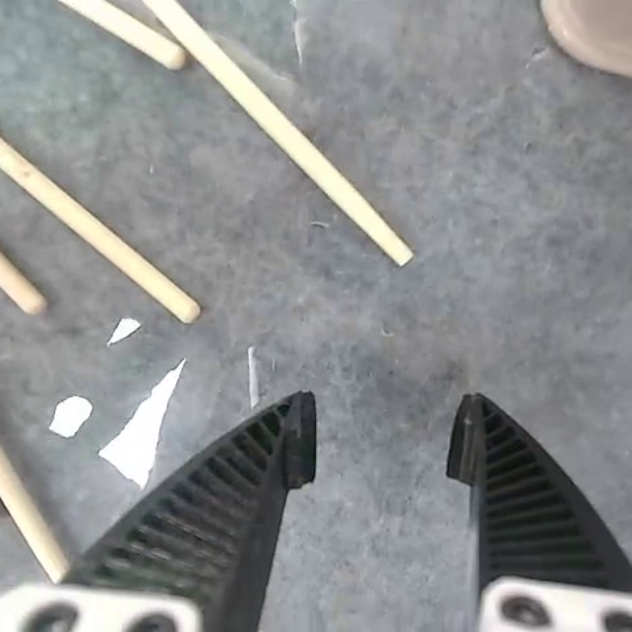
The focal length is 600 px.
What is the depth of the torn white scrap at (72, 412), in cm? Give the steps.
Real span ≈ 1.2 cm
Edge pixels: (55, 432), (84, 398)
Apparent span = √((84 - 55)² + (432 - 398)²) = 45 px
Distance from the camera = focal length · real span / apparent span = 600 · 1.2 / 45 = 16.0 cm
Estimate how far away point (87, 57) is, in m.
0.146
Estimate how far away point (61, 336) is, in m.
0.155
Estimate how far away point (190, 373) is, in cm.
15.4
